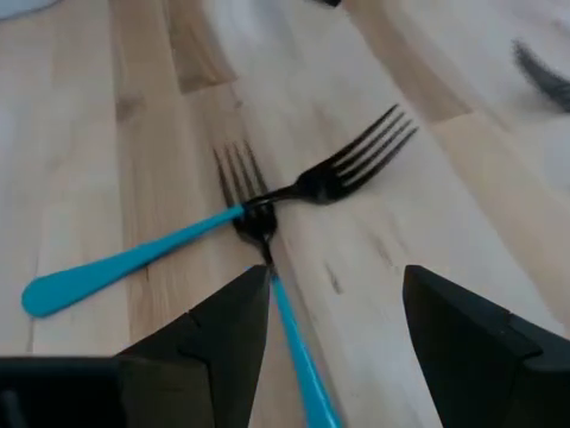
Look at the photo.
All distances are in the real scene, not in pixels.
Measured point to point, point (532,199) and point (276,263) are 5.2 inches apart.
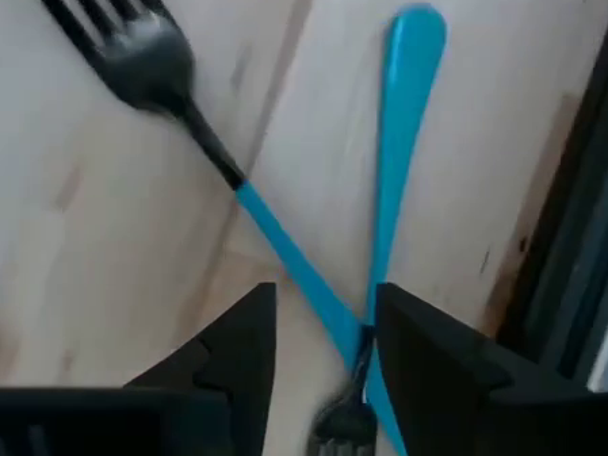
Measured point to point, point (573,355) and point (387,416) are 2.3 inches apart.
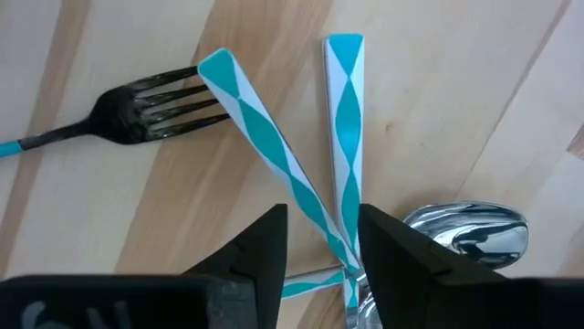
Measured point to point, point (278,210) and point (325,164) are 1.6 inches apart.
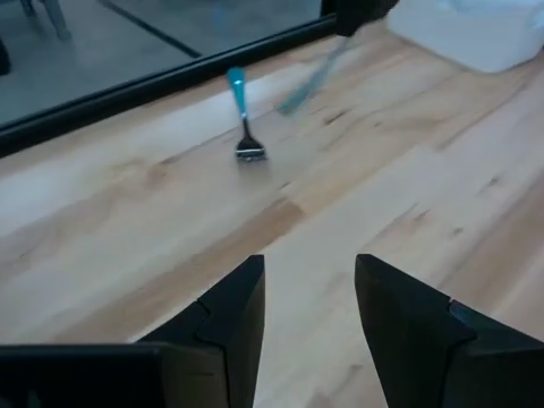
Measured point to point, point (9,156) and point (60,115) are 2.3 inches apart.
